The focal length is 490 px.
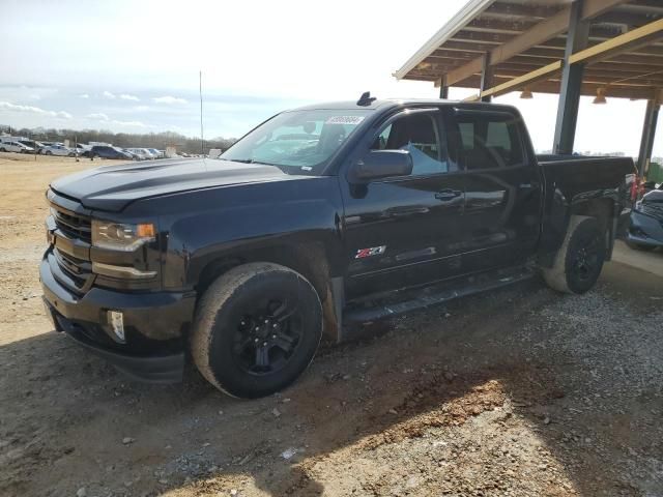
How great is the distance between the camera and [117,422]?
113 inches

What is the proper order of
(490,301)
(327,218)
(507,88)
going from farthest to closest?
(507,88), (490,301), (327,218)

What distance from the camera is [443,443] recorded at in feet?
8.90

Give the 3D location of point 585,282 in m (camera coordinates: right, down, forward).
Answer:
(2.77, 0.37, 5.31)

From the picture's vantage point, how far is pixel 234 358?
2934 mm

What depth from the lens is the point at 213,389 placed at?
3.27m

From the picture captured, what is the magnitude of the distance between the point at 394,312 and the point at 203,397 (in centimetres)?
146

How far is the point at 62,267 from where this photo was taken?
315 cm

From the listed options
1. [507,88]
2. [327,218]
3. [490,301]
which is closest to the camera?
[327,218]

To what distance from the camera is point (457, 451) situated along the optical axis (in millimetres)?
2639

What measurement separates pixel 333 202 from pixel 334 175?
20 cm

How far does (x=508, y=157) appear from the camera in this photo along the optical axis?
4.49 metres

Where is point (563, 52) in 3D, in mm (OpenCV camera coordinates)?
(5671, -4809, 11922)

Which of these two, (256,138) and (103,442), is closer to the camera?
(103,442)

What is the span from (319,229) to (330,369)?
3.64 feet

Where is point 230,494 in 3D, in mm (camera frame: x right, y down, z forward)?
(-484, 1178, 2330)

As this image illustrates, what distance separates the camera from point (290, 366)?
3195 millimetres

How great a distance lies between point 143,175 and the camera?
323 cm

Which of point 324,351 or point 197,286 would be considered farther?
point 324,351

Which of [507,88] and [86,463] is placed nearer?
[86,463]

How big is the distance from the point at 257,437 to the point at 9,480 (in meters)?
1.21

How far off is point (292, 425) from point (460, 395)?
1.15 m

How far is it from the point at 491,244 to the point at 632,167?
2681mm
